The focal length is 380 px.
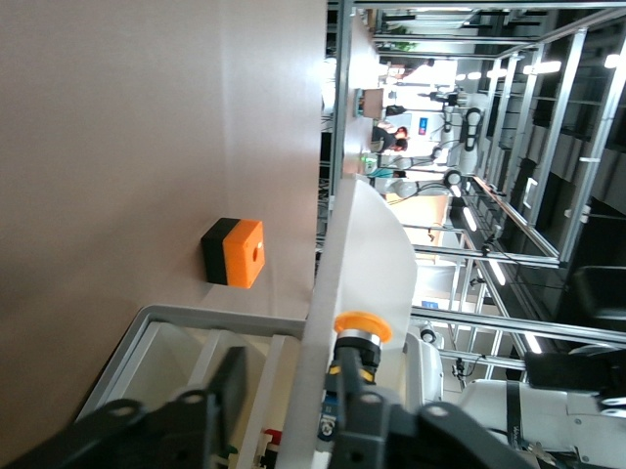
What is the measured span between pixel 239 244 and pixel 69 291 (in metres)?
0.233

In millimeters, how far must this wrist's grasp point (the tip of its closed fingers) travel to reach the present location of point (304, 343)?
17

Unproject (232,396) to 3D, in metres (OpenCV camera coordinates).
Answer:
(-0.030, 0.056, 0.135)

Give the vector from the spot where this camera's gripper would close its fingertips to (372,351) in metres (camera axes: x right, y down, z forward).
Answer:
(0.040, -0.003, 0.036)

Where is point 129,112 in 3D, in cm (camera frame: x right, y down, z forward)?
(-17.3, -11.7, 34.9)

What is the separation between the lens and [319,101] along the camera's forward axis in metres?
1.211

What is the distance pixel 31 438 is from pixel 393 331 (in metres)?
0.289

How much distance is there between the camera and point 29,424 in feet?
0.915

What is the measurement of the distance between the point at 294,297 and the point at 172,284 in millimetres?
720

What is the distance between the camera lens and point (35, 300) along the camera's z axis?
0.272 m

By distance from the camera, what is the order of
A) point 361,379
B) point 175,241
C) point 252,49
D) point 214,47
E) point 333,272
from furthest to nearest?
point 252,49, point 214,47, point 175,241, point 333,272, point 361,379

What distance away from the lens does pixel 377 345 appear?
0.670ft

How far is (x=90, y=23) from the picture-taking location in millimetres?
294

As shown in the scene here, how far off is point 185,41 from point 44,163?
23.8 cm

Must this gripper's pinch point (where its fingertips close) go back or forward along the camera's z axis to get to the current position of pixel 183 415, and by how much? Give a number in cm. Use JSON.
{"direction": "back", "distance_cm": 5.4}

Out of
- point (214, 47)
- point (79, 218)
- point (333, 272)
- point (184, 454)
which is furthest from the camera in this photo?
point (214, 47)

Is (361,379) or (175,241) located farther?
(175,241)

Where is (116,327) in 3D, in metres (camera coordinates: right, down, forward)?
(-0.192, 0.086, 0.363)

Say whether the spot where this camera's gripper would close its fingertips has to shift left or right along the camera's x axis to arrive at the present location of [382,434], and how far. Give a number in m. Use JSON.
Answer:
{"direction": "right", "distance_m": 0.028}

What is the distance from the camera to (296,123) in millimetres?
968

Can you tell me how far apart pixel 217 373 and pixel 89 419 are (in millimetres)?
42

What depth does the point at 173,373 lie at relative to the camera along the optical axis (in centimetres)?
41.2

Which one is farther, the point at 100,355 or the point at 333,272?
the point at 100,355

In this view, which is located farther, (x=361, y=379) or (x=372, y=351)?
(x=372, y=351)

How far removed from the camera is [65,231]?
292 mm

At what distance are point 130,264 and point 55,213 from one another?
104 mm

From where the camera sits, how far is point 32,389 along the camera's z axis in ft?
0.911
